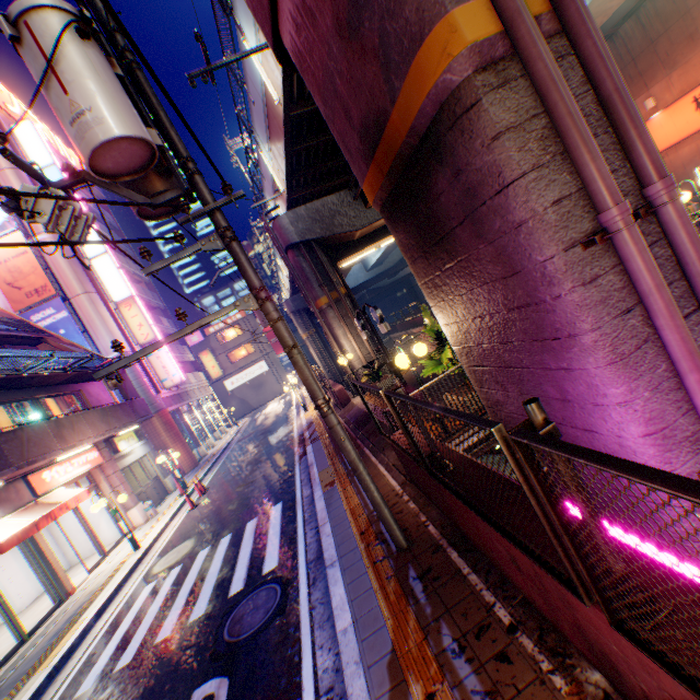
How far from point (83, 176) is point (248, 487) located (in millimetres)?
11343

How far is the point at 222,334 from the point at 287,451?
37.2 metres

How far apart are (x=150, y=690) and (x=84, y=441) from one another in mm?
10609

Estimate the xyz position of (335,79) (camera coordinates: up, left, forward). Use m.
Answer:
(3.76, 0.21, 4.86)

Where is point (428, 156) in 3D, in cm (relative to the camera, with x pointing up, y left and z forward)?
(221, -90, 401)

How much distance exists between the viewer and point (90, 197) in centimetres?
3538

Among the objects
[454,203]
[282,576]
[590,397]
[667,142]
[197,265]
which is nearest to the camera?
[590,397]

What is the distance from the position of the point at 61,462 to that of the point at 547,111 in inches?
672

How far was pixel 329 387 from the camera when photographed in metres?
16.2

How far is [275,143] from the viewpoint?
1218 centimetres

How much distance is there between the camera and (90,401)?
17172 millimetres

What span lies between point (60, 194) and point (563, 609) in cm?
654

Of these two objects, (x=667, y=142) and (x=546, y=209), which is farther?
(x=667, y=142)

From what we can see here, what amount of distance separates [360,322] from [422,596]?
9.50 m

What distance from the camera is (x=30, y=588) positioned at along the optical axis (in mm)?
13039

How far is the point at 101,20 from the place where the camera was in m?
4.61

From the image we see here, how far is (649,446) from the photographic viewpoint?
3.42 m

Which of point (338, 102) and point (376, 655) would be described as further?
point (338, 102)

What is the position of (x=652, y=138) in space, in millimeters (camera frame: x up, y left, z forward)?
(9883, -14122, 16344)

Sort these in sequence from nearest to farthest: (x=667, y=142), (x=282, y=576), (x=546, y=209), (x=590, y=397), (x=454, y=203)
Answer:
1. (x=546, y=209)
2. (x=590, y=397)
3. (x=454, y=203)
4. (x=282, y=576)
5. (x=667, y=142)

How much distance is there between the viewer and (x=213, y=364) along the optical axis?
38.2 meters

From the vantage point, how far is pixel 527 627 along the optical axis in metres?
3.14

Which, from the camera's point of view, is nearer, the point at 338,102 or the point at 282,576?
the point at 338,102
